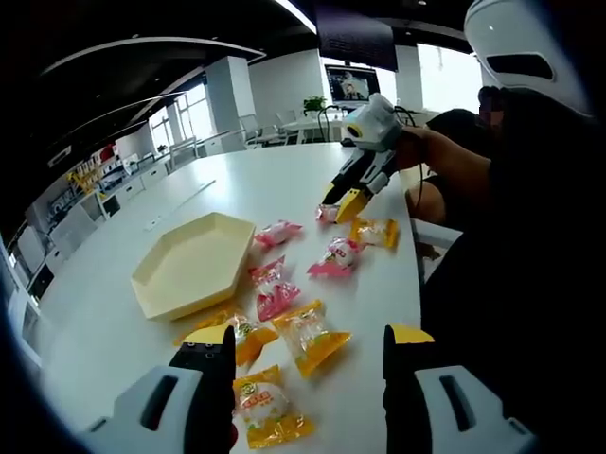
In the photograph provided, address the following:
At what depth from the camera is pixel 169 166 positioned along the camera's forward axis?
2.051 metres

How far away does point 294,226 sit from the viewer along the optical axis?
0.296 metres

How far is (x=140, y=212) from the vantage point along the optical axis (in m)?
0.526

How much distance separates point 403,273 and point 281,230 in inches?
6.77

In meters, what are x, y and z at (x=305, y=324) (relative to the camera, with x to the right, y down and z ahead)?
(-0.004, 0.078, 0.155)

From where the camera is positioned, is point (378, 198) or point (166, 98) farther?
point (166, 98)

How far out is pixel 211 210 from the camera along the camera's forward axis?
1.370 feet

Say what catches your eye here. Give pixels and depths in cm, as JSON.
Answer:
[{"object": "yellow marshmallow packet", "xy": [311, 338], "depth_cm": 14.4}, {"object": "cream hexagonal bowl", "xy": [194, 265], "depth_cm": 25.7}]

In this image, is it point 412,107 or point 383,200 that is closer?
point 383,200

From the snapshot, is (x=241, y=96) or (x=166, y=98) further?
(x=166, y=98)

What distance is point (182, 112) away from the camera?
4.108 metres

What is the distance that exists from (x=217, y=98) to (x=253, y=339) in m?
4.636

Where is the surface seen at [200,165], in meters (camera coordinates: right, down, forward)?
(-0.608, -0.369, 0.951)

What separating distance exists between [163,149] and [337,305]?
581.7 cm

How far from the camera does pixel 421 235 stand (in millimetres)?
386

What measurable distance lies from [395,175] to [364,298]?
36.9 centimetres

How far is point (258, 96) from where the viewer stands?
12.501ft

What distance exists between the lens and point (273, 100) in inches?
150.36
